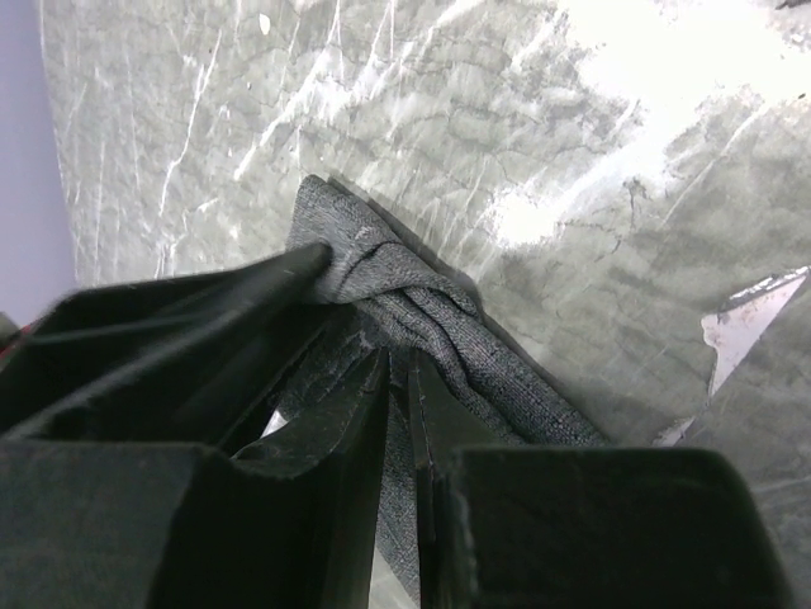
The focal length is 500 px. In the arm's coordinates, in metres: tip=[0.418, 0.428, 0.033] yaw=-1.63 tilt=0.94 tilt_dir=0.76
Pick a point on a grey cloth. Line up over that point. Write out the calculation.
Grey cloth: pixel (409, 307)
Going straight down, the gripper lands at: (397, 363)
Error right in the image: about 0.003 m
Error up in the image: about 0.017 m
Image right, in the arm's axes = (cos(yaw), sin(yaw)) = (cos(-1.63), sin(-1.63)) = (-0.059, -0.998)
Image up, in the arm's axes = (-sin(yaw), cos(yaw)) = (0.998, -0.059)
Move = error right * image right + error up * image up = 0.003 * (-0.059, -0.998) + 0.017 * (0.998, -0.059) = (0.017, -0.004) m
New position = tip + move = (0.418, 0.428) + (0.017, -0.004) = (0.435, 0.424) m
Length of the move = sqrt(0.017^2 + (-0.004)^2) = 0.017 m
Lined up already (within 0.02 m)? 0.017 < 0.02, so yes
